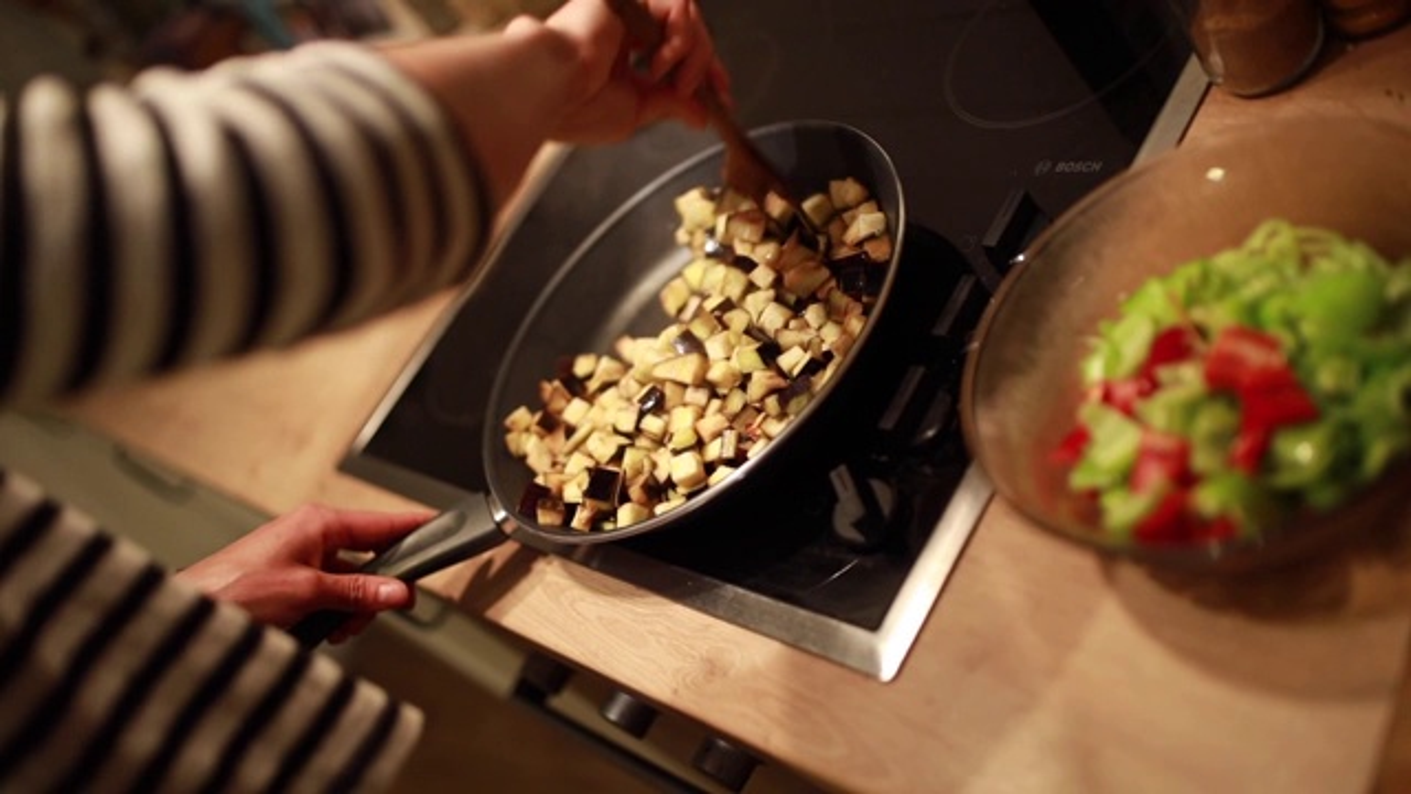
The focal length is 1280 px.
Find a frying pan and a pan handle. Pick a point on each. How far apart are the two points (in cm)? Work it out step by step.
Frying pan: pixel (614, 312), depth: about 83.2 cm
Pan handle: pixel (417, 556), depth: about 70.9 cm
Difference in the image plane: about 17.5 cm
Depth difference = 83.2 - 70.9 = 12.3 cm
Distance = sqrt(difference in the image plane^2 + depth difference^2) = sqrt(17.5^2 + 12.3^2) = 21.4 cm
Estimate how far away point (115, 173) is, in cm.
42.1
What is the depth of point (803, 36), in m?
0.894
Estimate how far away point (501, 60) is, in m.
0.526
